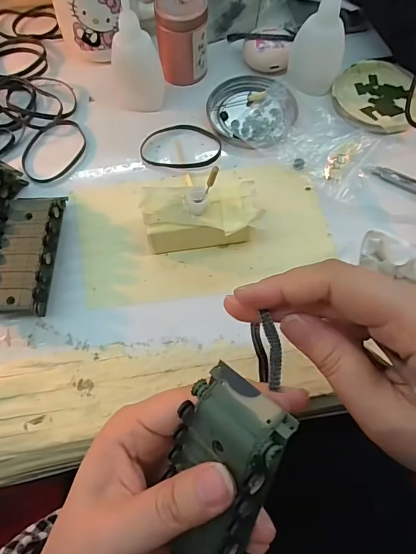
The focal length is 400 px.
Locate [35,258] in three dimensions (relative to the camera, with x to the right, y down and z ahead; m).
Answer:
(-0.122, -0.013, 0.277)

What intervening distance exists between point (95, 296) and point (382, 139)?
0.900ft

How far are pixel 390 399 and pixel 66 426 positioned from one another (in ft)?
0.639

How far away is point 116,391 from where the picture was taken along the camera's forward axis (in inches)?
10.47

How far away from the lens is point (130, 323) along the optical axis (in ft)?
0.941

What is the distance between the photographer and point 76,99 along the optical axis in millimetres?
373

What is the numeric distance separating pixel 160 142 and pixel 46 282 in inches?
6.40

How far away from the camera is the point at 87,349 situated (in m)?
0.279

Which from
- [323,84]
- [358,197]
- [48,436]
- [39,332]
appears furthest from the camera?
[323,84]

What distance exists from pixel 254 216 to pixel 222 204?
0.98 inches

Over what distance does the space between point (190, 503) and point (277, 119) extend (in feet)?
1.015

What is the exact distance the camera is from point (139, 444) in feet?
0.611

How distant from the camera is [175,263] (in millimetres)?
306

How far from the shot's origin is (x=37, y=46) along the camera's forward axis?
0.397 meters

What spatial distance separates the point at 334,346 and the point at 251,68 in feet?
1.002

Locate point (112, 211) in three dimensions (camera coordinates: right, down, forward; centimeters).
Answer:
(-7.9, -5.4, 32.3)

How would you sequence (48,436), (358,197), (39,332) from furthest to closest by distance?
1. (358,197)
2. (39,332)
3. (48,436)

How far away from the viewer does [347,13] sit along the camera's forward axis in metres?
0.410

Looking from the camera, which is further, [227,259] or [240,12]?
[240,12]

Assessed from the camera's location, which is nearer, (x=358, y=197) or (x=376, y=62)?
(x=358, y=197)

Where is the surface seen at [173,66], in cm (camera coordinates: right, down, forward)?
(-3.2, -19.5, 36.7)

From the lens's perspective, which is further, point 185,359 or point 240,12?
point 240,12

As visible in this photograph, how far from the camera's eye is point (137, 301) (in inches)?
11.56
